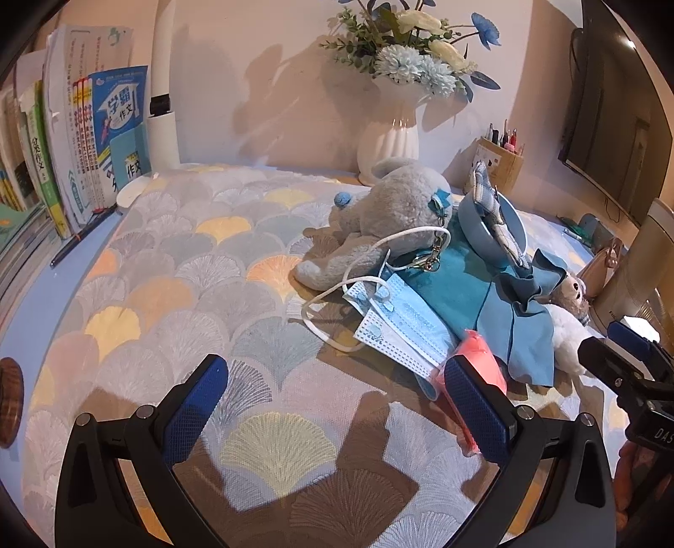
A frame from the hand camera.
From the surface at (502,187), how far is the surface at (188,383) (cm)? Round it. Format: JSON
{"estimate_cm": 49}

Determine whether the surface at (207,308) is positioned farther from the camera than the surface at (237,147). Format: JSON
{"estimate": false}

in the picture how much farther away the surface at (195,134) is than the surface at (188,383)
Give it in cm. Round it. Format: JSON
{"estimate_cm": 25}

